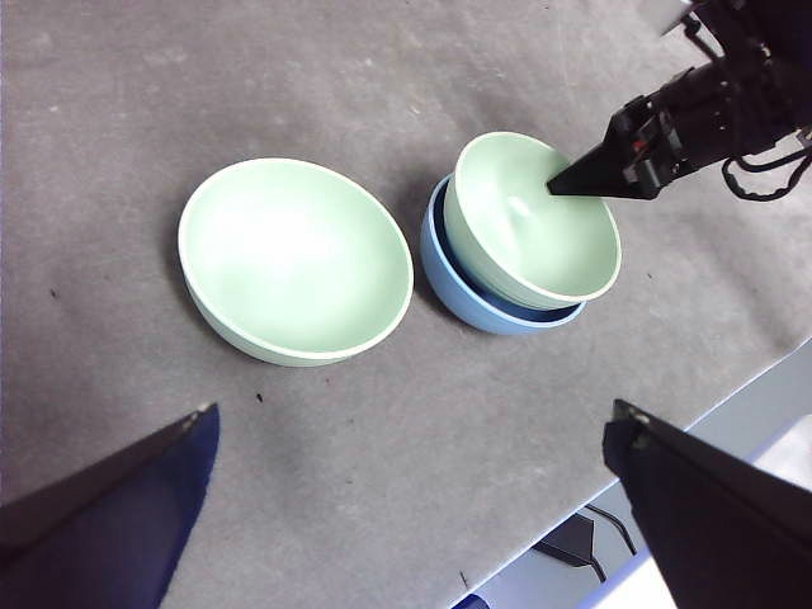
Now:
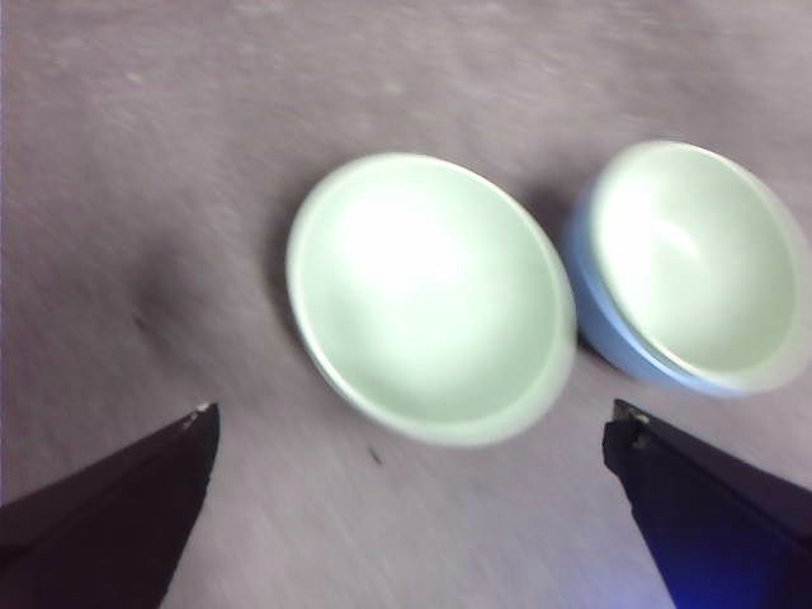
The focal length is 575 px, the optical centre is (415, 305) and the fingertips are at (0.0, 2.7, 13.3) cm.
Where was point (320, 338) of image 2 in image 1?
[211, 297]
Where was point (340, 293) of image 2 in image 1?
[226, 267]
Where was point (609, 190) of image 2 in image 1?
[458, 177]
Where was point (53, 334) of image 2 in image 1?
out of view
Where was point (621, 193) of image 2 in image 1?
[469, 178]
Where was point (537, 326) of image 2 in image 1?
[394, 286]
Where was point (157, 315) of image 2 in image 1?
[70, 288]
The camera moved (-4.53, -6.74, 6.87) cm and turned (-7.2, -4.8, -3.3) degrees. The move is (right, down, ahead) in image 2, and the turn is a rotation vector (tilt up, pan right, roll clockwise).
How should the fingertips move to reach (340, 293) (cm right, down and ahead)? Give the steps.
Same point in image 1: (226, 267)
Lens distortion: small
With the camera's turn undone = (226, 267) rotated by (7.2, 4.8, 3.3) degrees = (280, 186)
Parallax in y = 186 - 293 = -107 px
Pixels from centre = 186 - 305 = -119 px
Depth = (focal length × move down - pixels from centre × move ahead) / parallax = (575 × (-6.74) - (-119) × 6.87) / (-107) = (-3875.5 - (-817.53)) / (-107) = -3057.97 / (-107) = 28.6 cm
Right of the camera = (x - centre x) × depth / focal length = (340 - 415) × 28.6 / 575 = -3.7 cm
Down from the camera = (y - centre y) × depth / focal length = (293 - 305) × 28.6 / 575 = -0.6 cm
Offset = (right, down, depth) - fingertips = (-3.7, -0.6, 28.6) - (0.0, 2.7, 13.3) = (-3.7, -3.3, 15.3) cm
Between the fingers? no
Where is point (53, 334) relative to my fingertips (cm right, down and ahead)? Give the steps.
Same point in image 1: out of view, so can't triangulate
Depth by eye ≈ 25.1 cm
Right of the camera = (x - centre x) × depth / focal length = (53 - 415) × 25.1 / 575 = -15.8 cm
Down from the camera = (y - centre y) × depth / focal length = (334 - 305) × 25.1 / 575 = 1.3 cm
Offset = (right, down, depth) - fingertips = (-15.8, 1.3, 25.1) - (0.0, 2.7, 13.3) = (-15.8, -1.4, 11.8) cm
Between the fingers? no
